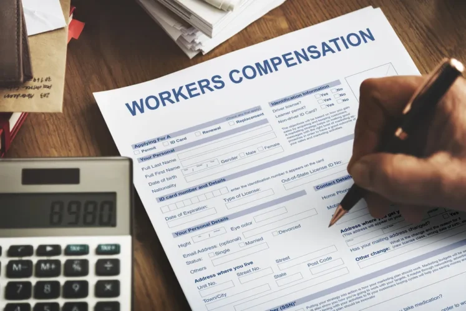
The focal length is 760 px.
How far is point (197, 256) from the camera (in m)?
0.482
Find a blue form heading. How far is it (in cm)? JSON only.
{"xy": [250, 71], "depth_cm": 52.8}
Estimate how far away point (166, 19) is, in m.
0.520
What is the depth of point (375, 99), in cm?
45.5
